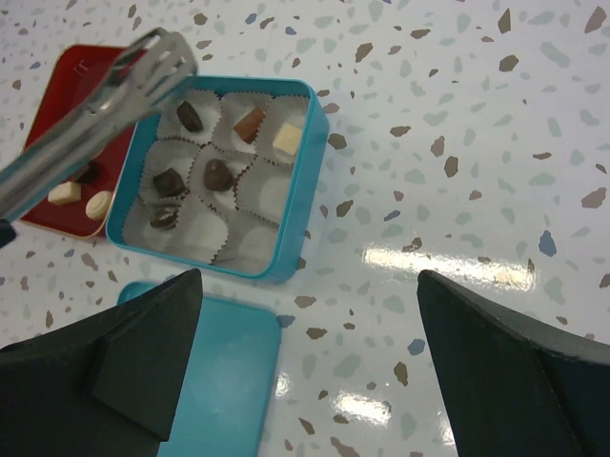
(1) How much further along its pointing direction must the tool tip go to reach the level of the teal tin @ (280,268)?
Solution: Approx. 103 millimeters.
(2) I need the approach-axis distance from the fingertips to the brown chocolate @ (246,128).
Solution: 251 millimeters in the pointing direction.
(3) How far does the teal tin @ (280,268) sit to either side of the jaws?
Solution: Around 26 millimeters to the left.
